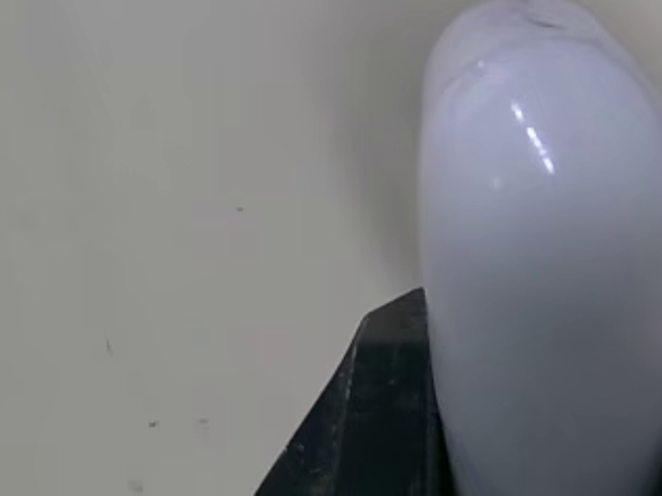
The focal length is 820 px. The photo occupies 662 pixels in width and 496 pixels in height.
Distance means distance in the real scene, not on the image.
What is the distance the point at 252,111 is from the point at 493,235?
17.5 centimetres

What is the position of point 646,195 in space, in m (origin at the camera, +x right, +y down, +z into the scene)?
(0.024, -0.004, 0.059)

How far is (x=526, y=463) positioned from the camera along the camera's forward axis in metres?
0.063

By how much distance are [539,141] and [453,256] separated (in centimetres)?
1.1

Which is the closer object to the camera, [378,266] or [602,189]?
[602,189]

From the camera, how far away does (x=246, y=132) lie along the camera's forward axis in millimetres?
223

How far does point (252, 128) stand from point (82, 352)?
7.3 centimetres

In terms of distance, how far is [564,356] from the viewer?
5.9cm

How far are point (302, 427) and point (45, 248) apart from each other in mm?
151

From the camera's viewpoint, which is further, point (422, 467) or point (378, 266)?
point (378, 266)

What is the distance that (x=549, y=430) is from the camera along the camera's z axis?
6.1 cm

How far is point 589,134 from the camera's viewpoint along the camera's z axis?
5.9 cm

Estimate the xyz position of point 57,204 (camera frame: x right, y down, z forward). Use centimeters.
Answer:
(-6.6, -1.1, 21.4)

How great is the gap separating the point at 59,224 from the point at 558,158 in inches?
6.75

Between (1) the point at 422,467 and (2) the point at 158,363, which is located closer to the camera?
(1) the point at 422,467

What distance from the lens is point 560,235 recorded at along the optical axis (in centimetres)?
5.8

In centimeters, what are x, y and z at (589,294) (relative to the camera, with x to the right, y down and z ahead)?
(1.9, 0.3, 5.8)

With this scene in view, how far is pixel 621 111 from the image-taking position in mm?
61

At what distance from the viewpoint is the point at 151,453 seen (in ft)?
0.564

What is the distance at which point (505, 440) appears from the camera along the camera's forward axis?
0.063 meters
